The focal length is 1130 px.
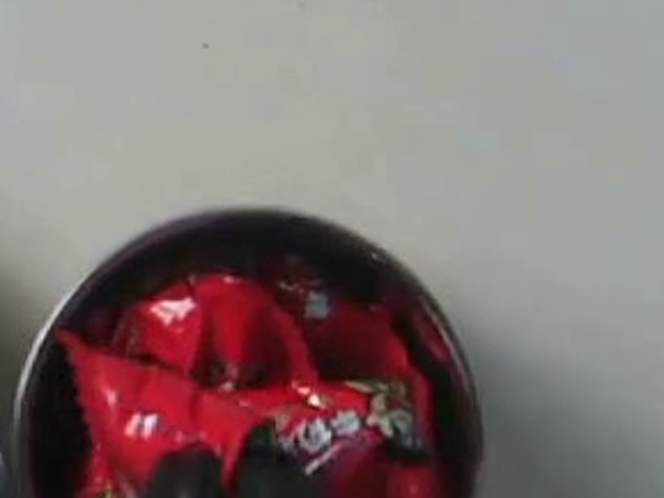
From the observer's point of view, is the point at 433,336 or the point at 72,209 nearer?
the point at 433,336

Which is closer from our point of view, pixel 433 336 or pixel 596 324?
pixel 433 336

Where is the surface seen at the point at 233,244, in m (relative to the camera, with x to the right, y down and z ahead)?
(-0.015, -0.001, 0.170)

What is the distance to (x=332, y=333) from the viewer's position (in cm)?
17.1

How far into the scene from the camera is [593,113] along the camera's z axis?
0.809ft

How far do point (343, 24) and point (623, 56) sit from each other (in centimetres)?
6.0

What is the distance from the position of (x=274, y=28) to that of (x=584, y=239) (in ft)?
0.260

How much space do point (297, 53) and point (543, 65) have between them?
53mm

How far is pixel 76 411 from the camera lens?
16.1 cm

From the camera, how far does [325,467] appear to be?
0.150m

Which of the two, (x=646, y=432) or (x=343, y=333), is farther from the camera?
(x=646, y=432)

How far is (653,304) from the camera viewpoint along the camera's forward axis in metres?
0.244

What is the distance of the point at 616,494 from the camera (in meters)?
0.240

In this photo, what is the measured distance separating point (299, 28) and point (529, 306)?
0.250ft

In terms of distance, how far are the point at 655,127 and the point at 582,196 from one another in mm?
22

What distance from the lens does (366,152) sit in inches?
9.48

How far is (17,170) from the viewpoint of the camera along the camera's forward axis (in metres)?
0.233

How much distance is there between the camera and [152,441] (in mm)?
147

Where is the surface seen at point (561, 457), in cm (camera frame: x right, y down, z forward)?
(4.7, 4.3, 24.0)

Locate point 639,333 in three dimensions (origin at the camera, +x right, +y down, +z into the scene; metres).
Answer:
(0.064, 0.018, 0.244)
